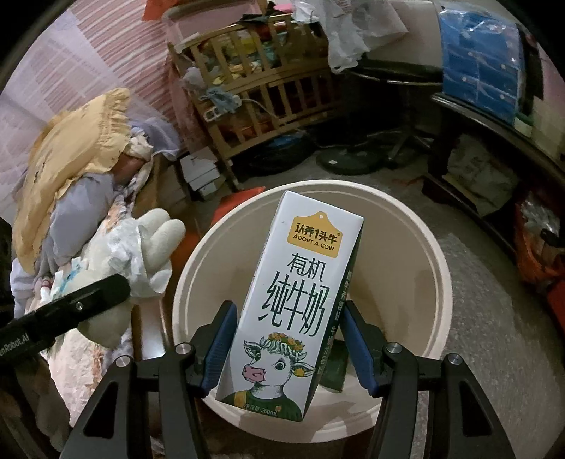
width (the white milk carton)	4.7 cm.
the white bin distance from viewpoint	23.6 cm.
